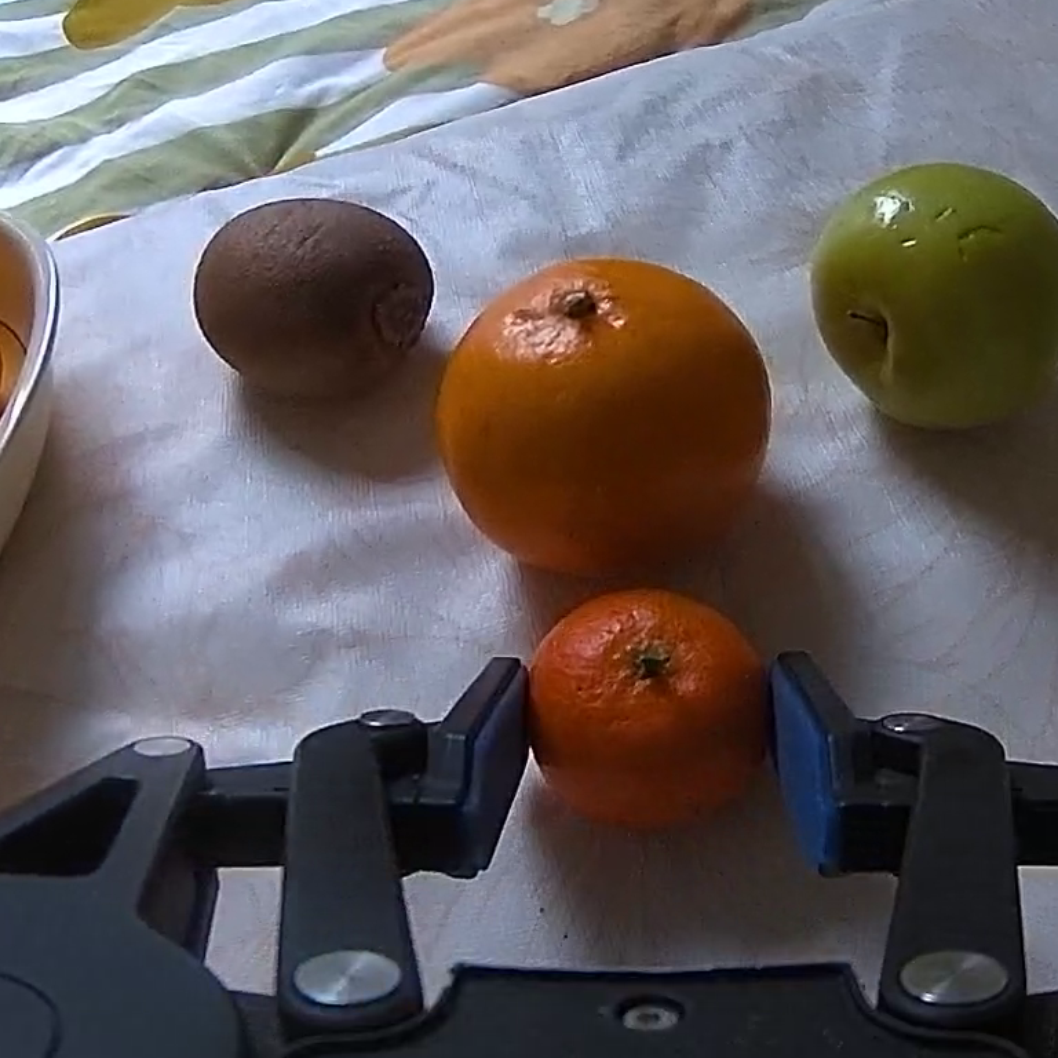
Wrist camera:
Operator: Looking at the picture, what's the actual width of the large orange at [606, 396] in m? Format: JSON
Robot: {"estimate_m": 0.06}
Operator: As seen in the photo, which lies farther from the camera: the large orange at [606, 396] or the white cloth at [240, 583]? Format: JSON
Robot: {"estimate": "white cloth"}
